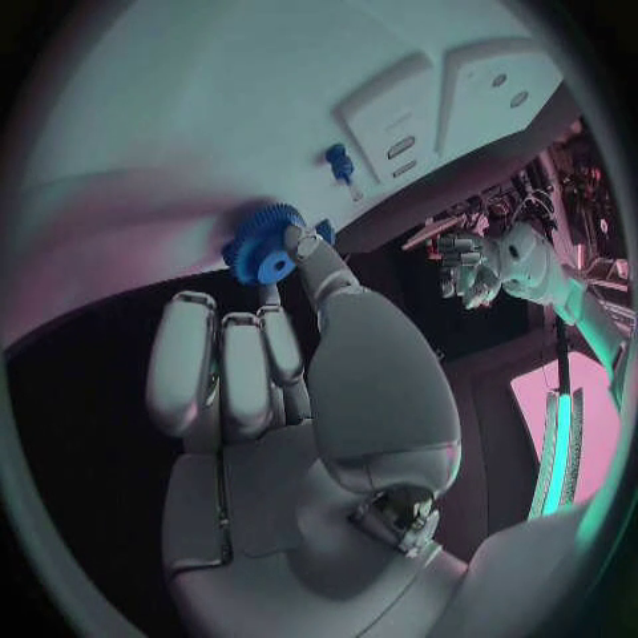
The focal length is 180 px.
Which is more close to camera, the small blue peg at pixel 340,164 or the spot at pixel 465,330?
the small blue peg at pixel 340,164
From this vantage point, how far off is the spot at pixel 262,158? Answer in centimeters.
7.6 centimeters
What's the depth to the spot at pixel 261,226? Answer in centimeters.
10.3 centimeters
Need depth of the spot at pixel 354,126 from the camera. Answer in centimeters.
7.1 centimeters
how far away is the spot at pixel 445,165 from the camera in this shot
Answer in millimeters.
156 millimeters
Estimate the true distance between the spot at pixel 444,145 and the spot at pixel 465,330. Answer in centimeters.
297.2 centimeters
